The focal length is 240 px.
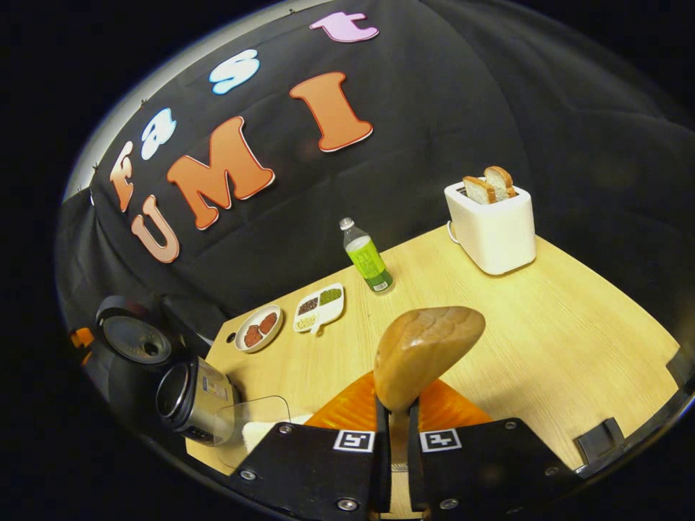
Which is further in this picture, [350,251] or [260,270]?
[260,270]

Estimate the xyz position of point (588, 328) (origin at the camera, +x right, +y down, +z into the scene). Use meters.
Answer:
(0.329, 0.110, 0.176)

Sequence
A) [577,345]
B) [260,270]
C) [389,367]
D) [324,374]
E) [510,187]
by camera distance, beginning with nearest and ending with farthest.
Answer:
[389,367] → [577,345] → [510,187] → [324,374] → [260,270]

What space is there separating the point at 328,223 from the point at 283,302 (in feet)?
1.153

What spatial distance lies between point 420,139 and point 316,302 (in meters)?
0.618

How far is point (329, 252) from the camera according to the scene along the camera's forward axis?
0.785 m

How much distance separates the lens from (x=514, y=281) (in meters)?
0.346

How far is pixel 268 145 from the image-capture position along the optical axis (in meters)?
0.596

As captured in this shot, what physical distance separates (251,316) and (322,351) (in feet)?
1.374

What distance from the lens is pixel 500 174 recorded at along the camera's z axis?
31.4cm

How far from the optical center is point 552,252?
337 millimetres

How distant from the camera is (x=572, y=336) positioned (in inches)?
7.42

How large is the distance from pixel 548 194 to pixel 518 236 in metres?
0.457

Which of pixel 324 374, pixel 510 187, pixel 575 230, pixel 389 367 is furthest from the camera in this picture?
pixel 575 230

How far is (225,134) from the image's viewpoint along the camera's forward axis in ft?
1.830

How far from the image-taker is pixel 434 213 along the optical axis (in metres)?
0.698

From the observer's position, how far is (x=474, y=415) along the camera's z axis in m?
0.069

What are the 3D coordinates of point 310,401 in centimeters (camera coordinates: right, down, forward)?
(-8.5, 29.2, 35.3)

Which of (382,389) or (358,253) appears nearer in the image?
(382,389)

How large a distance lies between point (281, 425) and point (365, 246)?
43.5cm

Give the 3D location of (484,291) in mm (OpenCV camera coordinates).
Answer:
(252, 67, 373)

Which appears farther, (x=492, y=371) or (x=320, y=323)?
(x=320, y=323)

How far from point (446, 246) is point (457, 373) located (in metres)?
0.405
